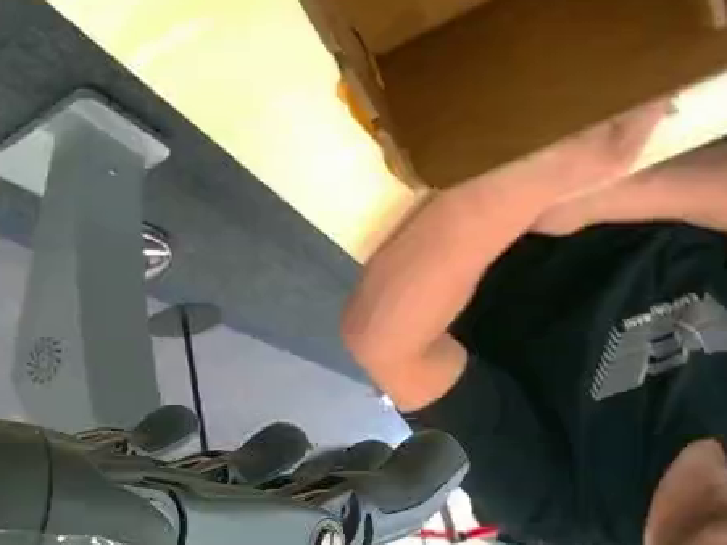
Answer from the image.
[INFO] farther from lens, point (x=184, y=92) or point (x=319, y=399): Point (x=319, y=399).
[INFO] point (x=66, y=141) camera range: 1.4 meters.
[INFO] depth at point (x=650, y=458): 0.8 meters.
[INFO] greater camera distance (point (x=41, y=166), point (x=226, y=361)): Point (x=226, y=361).
